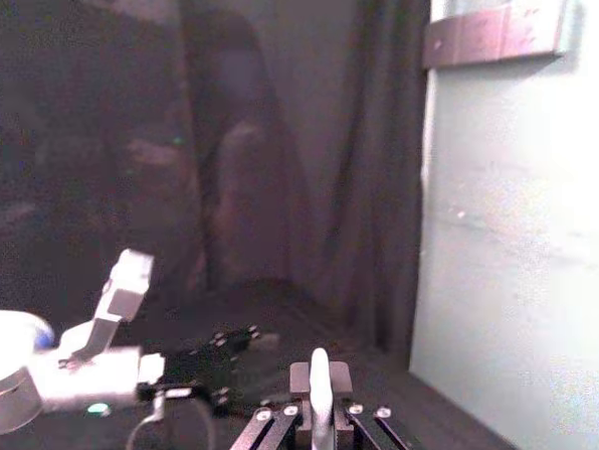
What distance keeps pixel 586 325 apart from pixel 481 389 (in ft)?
0.913

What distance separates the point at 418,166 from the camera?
88.1 centimetres

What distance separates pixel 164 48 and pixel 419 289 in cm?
76.5

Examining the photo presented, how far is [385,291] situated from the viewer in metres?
0.959

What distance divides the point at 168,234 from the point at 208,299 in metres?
0.162

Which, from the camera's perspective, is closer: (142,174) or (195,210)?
(142,174)

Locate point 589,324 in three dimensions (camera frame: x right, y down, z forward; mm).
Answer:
(483, 166, 662)

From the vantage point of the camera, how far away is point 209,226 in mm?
857

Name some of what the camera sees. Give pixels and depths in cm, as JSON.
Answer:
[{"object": "handle", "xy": [319, 381], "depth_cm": 14.1}]

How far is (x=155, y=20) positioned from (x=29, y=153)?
32.1cm

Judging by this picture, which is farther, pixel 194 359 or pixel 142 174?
pixel 142 174

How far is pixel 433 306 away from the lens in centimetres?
94.1

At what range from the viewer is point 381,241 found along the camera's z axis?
0.937 m

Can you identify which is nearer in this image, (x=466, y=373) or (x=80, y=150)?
(x=80, y=150)

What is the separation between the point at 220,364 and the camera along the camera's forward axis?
418 millimetres

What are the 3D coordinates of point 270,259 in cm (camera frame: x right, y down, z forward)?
(-6.8, 8.1, 93.4)

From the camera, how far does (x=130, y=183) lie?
0.758 metres

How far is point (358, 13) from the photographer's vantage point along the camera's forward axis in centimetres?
80.5
